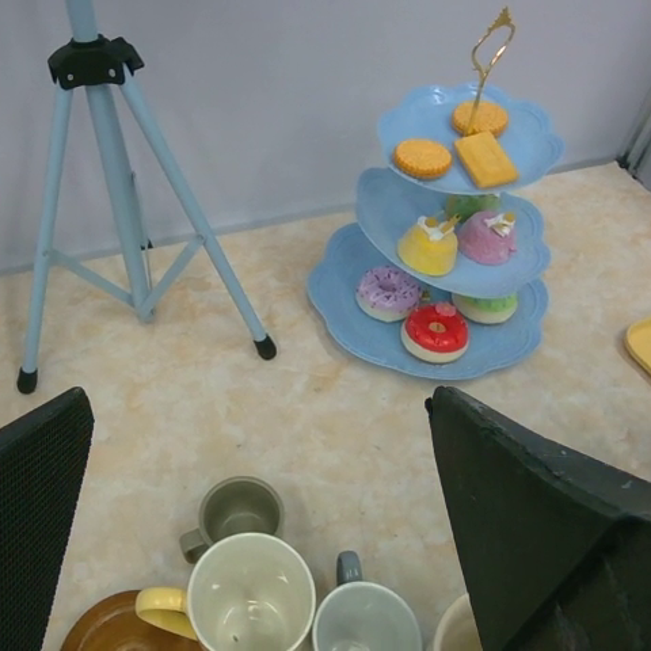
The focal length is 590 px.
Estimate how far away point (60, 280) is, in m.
0.71
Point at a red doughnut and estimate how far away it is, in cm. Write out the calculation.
Location: (436, 338)
Edge pixels: (402, 341), (467, 327)
Apparent size = √((467 − 402)² + (341 − 327)²) = 66 px
Physical size ≈ 6.8 cm
Depth = focal length × physical size / apparent size = 590 × 6.8 / 66 = 60.8 cm
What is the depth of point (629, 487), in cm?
8.4
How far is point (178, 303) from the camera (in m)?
0.68
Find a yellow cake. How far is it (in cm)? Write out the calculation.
Location: (429, 244)
Edge pixels: (398, 246), (457, 246)
Apparent size = 457 − 398 = 59 px
Physical size ≈ 5.4 cm
Depth = focal length × physical size / apparent size = 590 × 5.4 / 59 = 54.0 cm
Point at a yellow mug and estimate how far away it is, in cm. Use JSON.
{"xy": [244, 604], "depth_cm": 45.6}
